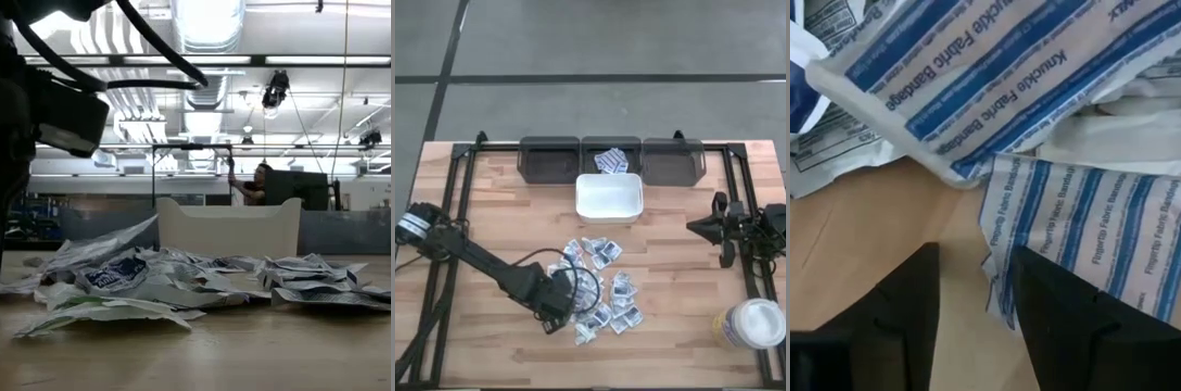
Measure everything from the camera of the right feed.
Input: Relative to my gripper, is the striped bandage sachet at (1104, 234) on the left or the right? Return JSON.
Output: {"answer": "right"}
